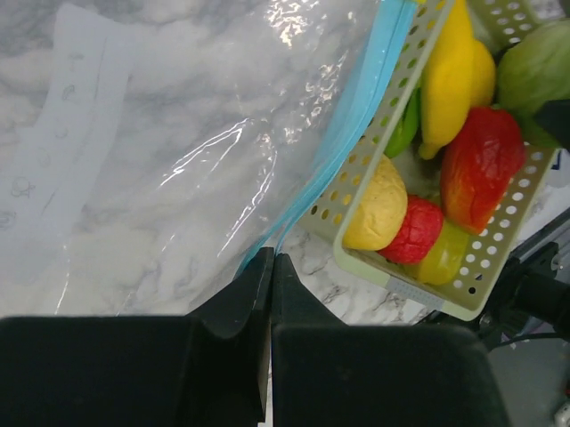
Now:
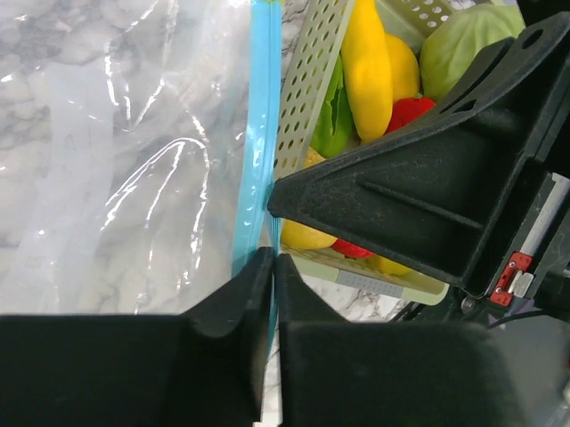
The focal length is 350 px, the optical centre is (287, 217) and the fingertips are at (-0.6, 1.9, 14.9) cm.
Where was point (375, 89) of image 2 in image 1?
[453, 93]
